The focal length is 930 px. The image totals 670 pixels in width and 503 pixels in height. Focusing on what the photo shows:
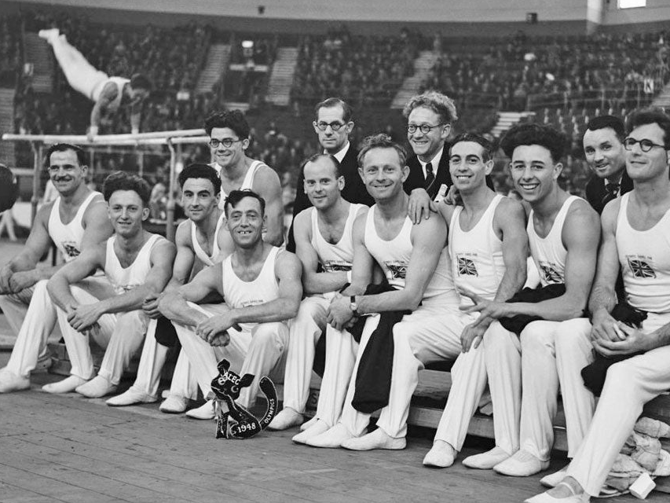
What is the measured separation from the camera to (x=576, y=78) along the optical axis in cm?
2290

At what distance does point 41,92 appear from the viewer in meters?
24.8

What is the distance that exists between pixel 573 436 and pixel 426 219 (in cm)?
124

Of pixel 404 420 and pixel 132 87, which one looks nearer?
pixel 404 420

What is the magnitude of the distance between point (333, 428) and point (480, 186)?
132 cm

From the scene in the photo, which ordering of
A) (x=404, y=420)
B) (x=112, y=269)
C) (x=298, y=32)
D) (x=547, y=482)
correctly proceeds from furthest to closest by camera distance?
(x=298, y=32), (x=112, y=269), (x=404, y=420), (x=547, y=482)

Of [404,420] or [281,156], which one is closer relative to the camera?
[404,420]

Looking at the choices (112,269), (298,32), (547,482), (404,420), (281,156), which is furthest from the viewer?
(298,32)

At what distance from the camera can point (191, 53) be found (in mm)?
26384

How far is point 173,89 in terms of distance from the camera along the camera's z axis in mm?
25422

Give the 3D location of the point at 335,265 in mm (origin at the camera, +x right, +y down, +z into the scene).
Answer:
(4, 73, 4925)

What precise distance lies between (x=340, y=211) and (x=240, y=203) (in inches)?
20.9

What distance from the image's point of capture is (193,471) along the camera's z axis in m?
3.75

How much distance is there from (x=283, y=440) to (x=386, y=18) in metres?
23.6

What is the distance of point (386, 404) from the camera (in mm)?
4281

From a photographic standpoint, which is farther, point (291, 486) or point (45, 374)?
point (45, 374)

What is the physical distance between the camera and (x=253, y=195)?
476cm

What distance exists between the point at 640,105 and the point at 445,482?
19212mm

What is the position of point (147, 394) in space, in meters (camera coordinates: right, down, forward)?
(-1.06, 0.81, 5.26)

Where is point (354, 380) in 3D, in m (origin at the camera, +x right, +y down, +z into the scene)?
(0.09, 0.60, 4.35)

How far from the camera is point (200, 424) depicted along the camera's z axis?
15.6ft

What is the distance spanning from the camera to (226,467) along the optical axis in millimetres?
3833

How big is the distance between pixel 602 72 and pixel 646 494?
20563mm
